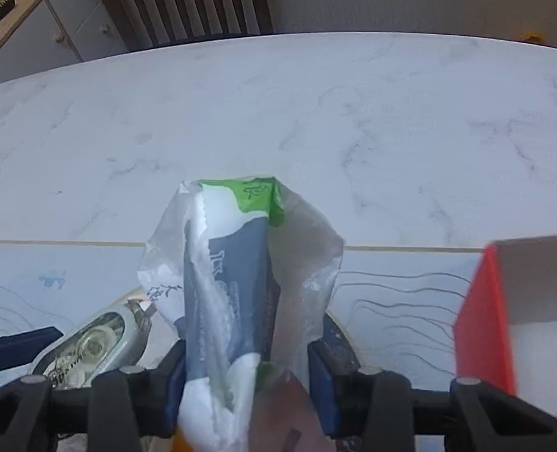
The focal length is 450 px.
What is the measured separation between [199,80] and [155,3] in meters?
0.757

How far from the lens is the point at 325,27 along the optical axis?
3.879ft

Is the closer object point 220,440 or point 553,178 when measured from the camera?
point 220,440

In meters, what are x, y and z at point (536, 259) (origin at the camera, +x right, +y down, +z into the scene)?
(0.141, 0.017, 0.219)

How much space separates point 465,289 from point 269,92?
11.16 inches

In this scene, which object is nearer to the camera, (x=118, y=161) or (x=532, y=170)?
(x=532, y=170)

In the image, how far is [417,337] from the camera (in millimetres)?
293

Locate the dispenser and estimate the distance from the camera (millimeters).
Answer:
(92,348), 203 millimeters

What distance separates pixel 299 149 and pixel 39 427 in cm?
36.4

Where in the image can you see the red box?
(482, 317)

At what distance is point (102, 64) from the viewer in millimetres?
579

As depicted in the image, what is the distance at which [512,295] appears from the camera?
0.260 meters

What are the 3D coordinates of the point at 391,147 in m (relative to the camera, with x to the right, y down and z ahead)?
(0.100, -0.070, 0.392)

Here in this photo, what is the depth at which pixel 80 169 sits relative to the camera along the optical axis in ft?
1.507

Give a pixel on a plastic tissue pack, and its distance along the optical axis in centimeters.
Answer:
(238, 293), 10.4 centimeters

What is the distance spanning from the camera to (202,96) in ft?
1.590

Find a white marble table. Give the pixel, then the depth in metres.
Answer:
(324, 122), 0.424 metres

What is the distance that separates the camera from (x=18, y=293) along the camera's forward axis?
38.0cm

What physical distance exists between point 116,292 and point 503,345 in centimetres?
29.6

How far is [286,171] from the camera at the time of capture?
1.307ft

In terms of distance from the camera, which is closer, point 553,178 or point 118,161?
point 553,178
